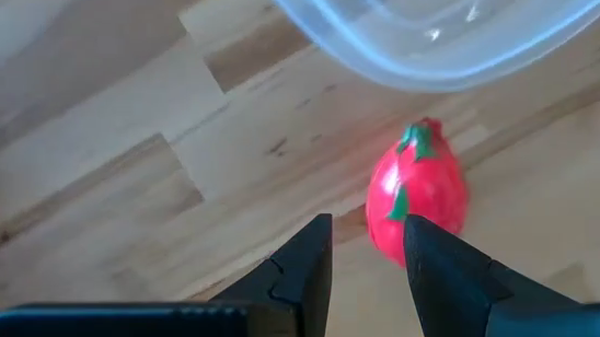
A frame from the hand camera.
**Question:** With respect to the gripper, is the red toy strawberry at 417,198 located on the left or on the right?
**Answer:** right

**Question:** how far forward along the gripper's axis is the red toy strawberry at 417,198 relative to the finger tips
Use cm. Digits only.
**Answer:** 4

